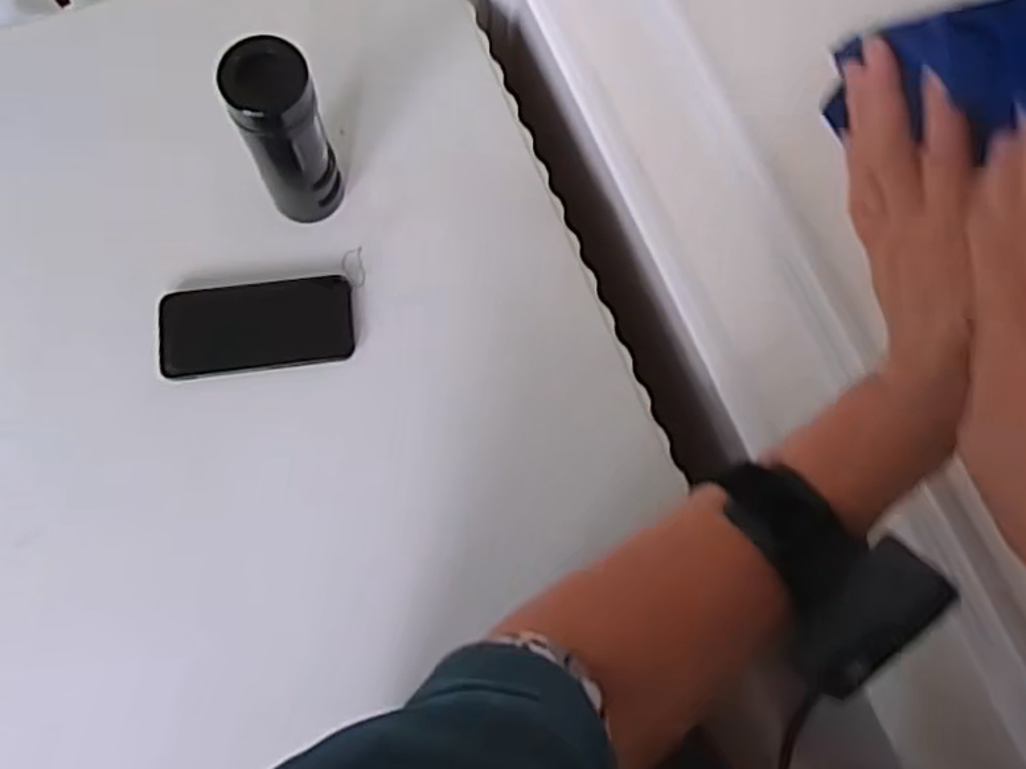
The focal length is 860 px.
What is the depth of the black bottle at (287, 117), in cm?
71.3
